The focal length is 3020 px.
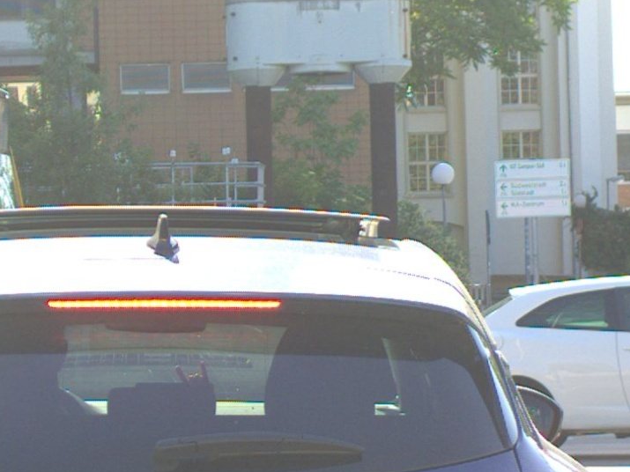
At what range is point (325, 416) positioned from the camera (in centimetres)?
491

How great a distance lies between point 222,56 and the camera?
261ft

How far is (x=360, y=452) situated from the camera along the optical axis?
4.93 meters

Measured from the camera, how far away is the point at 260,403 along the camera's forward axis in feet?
16.3

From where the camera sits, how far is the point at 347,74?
67.5 m

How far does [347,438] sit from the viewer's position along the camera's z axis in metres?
4.97

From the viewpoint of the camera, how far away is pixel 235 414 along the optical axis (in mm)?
4928

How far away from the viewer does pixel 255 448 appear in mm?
4913

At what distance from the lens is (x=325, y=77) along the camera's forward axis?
67.3 m
